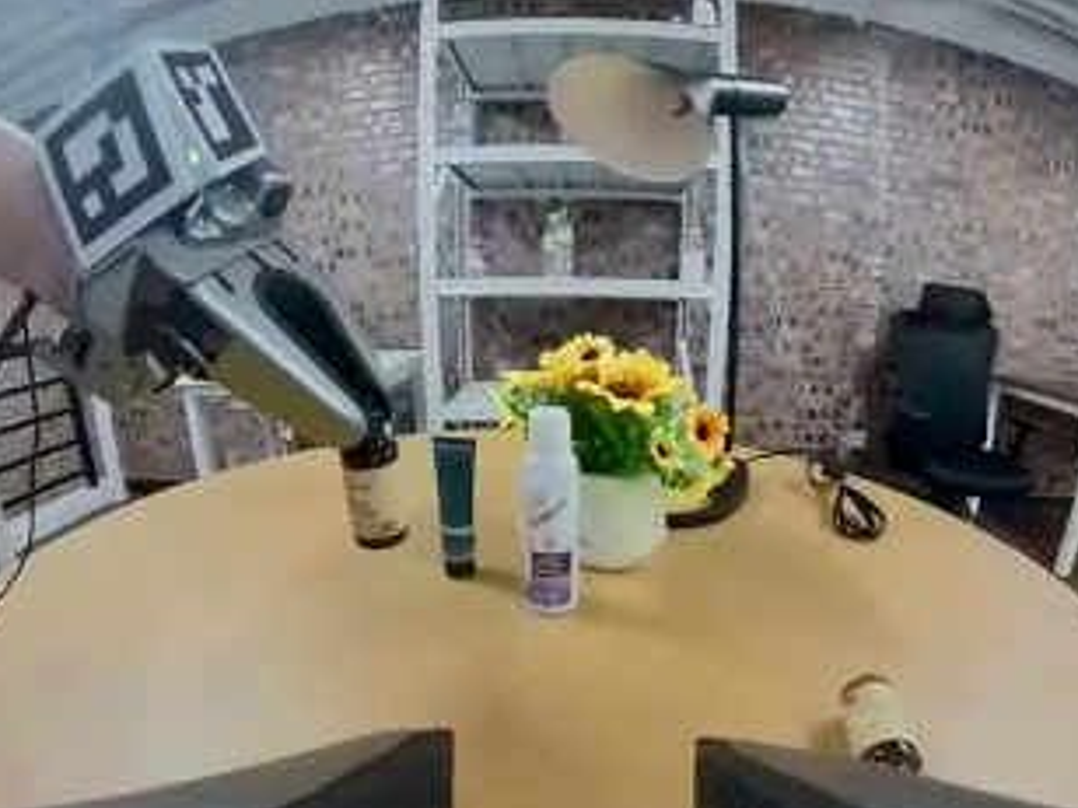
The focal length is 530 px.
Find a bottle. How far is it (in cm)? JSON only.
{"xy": [551, 473], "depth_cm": 33.0}
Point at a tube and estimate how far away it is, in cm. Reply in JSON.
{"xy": [449, 449], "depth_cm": 38.1}
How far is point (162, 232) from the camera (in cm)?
16.4
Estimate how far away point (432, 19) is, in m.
1.349
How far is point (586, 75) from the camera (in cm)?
38.4
